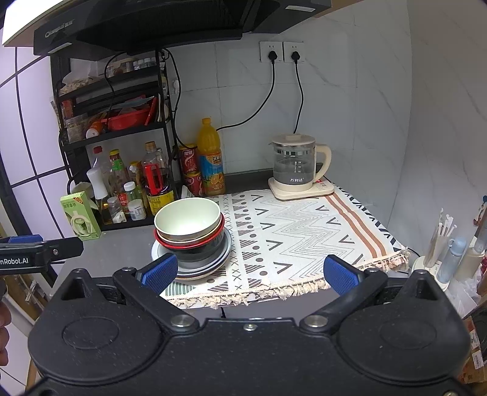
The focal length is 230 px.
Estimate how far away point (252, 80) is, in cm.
75.2
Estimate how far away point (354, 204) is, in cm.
72.9
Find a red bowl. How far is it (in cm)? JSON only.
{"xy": [218, 230], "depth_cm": 49.3}
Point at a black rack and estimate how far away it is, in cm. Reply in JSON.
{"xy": [129, 92], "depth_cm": 65.1}
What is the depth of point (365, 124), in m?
0.920
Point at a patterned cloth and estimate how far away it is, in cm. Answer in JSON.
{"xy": [281, 242], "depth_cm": 59.9}
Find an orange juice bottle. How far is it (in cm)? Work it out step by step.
Pixel: (208, 139)
Opposite edges: (199, 158), (221, 155)
Size in pixels = √((221 − 199)² + (158 − 155)²) = 22 px
Real size ≈ 7.6 cm
Distance = focal length × real size ÷ size in pixels = 230 × 7.6 ÷ 22 = 79.5 cm
